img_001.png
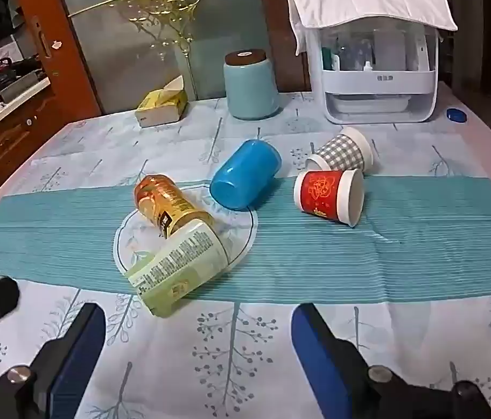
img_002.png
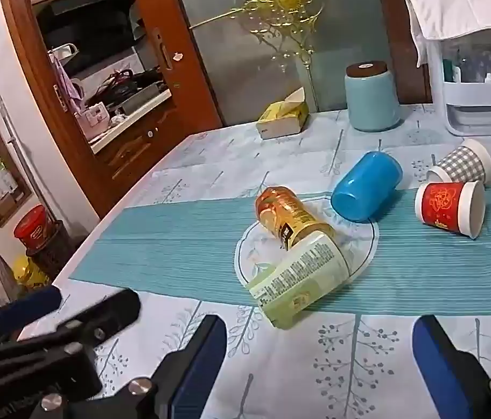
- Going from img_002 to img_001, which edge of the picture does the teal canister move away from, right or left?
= right
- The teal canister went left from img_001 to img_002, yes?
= no
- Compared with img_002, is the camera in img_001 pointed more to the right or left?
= right
